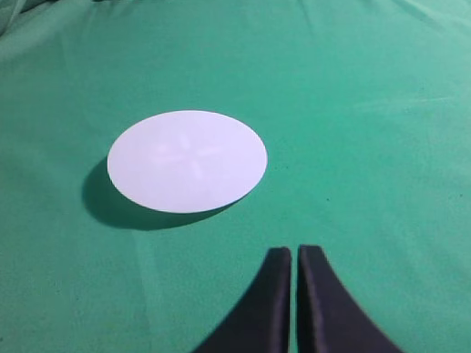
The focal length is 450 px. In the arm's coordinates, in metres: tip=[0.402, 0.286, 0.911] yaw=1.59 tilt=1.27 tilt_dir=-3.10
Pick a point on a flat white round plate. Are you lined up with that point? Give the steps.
Flat white round plate: pixel (186, 161)
Where the gripper would land if lowered vertically: below the image
Error right in the image ≈ -0.087 m
Error up in the image ≈ 0.193 m
Image right, in the arm's axes = (cos(yaw), sin(yaw)) = (cos(1.59), sin(1.59)) = (-0.019, 1.000)
Image up, in the arm's axes = (-sin(yaw), cos(yaw)) = (-1.000, -0.019)
Move = error right × image right + error up × image up = -0.087 × (-0.019, 1.000) + 0.193 × (-1.000, -0.019) = (-0.191, -0.091) m
New position = tip + move = (0.402, 0.286) + (-0.191, -0.091) = (0.211, 0.195) m
Length of the move = √((-0.191)² + (-0.091)²) = 0.212 m
Lined up (within 0.02 m)? 0.212 ≥ 0.02, so no
